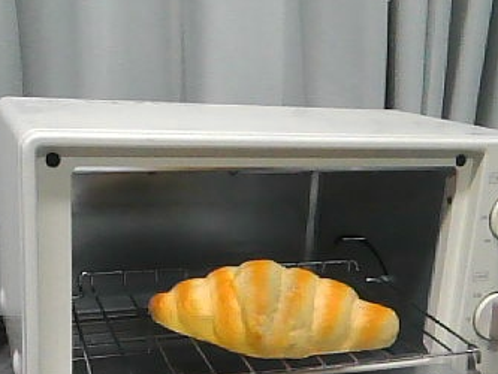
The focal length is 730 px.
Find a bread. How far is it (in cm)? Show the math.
Position in the image: (260, 308)
Edges: (150, 308), (389, 308)
Size in pixels = 389 − 150 = 239 px
Actual size ≈ 15.4 cm
Depth = focal length × actual size ÷ size in pixels = 730 × 15.4 ÷ 239 = 47.0 cm
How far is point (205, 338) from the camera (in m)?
0.453
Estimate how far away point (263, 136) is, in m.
0.439
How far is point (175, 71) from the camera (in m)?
0.752
